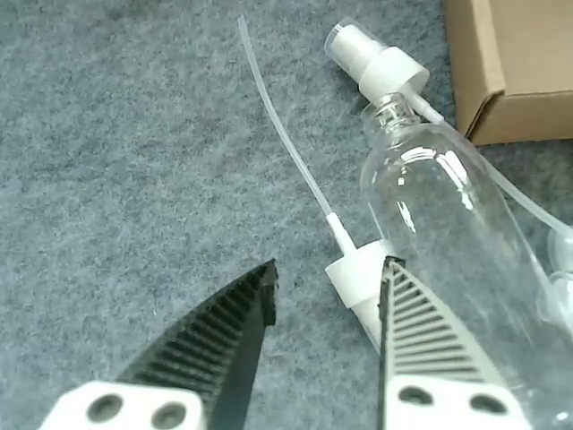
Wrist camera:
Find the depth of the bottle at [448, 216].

approx. 13.2 cm

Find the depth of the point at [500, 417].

approx. 6.6 cm

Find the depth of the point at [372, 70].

approx. 15.6 cm

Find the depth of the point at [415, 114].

approx. 15.7 cm

